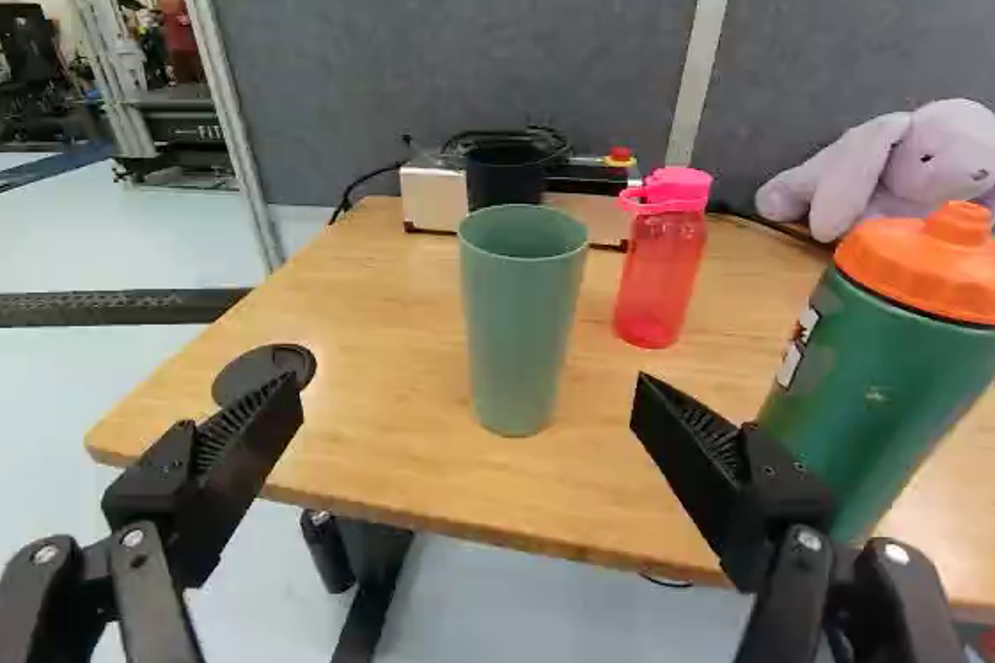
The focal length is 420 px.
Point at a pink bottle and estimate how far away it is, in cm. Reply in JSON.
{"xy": [664, 270], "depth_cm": 38.6}
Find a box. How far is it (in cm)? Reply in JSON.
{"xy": [433, 197], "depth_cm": 64.5}
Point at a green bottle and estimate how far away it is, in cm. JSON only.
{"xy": [885, 382], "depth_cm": 17.6}
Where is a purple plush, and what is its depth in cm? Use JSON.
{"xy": [932, 171], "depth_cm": 45.6}
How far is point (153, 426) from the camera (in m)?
0.356
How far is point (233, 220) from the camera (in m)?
2.513
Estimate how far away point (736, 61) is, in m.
0.641
